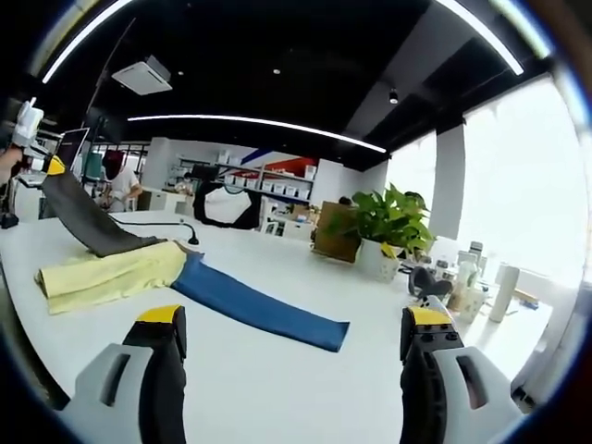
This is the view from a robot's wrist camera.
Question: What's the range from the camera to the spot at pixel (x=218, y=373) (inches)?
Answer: 5.8 in

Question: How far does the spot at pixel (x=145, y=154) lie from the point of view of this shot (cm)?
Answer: 510.3 cm

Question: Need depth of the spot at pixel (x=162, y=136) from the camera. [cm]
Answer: 513.6 cm

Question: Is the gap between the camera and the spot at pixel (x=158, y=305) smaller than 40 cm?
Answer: Yes

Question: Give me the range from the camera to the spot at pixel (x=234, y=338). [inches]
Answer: 8.6 in

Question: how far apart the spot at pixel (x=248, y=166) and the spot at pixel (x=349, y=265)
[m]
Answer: 5.090 m

